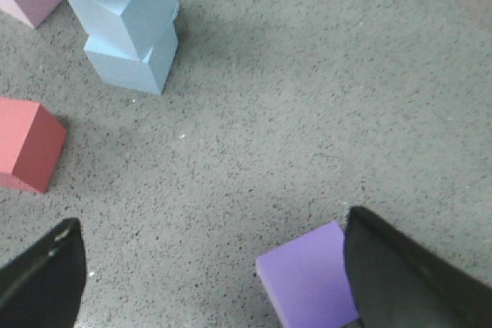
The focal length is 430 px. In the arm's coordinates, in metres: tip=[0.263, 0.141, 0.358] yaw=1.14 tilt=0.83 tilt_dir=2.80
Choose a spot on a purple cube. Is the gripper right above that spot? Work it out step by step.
Purple cube: at (303, 276)
Spot straight below the gripper: (254, 310)
Offset right in the picture ≈ 0.036 m
Offset up in the picture ≈ 0.015 m
Picture right, in the arm's axes = (cos(yaw), sin(yaw)) = (cos(1.14), sin(1.14)) = (0.418, 0.909)
Picture up, in the arm's axes = (-sin(yaw), cos(yaw)) = (-0.909, 0.418)
Move = offset right * picture right + offset up * picture up = 0.036 * (0.418, 0.909) + 0.015 * (-0.909, 0.418) = (0.001, 0.039) m
Goal = tip + move = (0.263, 0.141) + (0.001, 0.039) = (0.264, 0.180) m
Distance to move = sqrt(0.001^2 + 0.039^2) = 0.039 m
Lined up (within 0.02 m)? 0.039 >= 0.02, so no
